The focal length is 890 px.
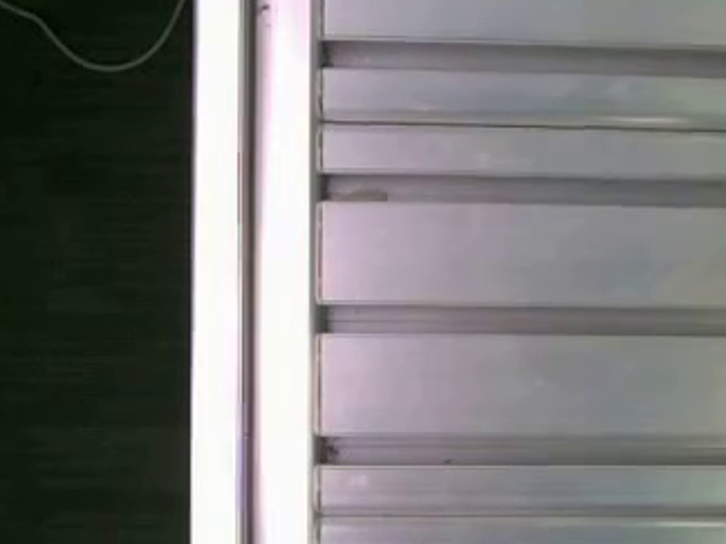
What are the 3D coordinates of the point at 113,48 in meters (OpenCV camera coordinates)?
(-0.304, -0.270, 1.117)

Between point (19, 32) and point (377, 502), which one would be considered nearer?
point (377, 502)

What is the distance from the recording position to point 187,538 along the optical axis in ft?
3.462

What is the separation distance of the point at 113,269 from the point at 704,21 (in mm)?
909

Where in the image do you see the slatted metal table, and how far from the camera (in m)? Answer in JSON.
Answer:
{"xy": [662, 392], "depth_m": 0.269}

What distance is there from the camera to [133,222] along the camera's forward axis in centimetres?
109.5

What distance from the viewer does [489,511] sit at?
0.866ft

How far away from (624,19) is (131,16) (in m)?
0.945

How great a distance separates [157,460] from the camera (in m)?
1.065

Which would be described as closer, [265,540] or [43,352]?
[265,540]

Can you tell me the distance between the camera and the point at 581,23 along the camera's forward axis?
0.280m

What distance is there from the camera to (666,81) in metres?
0.279

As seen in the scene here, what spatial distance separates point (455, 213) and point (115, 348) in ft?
2.881

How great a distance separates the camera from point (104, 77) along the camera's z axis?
111.4 centimetres

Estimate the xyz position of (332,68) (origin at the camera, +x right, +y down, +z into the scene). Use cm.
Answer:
(-0.9, -6.1, 27.8)

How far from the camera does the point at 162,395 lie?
3.522 ft

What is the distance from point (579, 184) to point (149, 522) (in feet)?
2.988
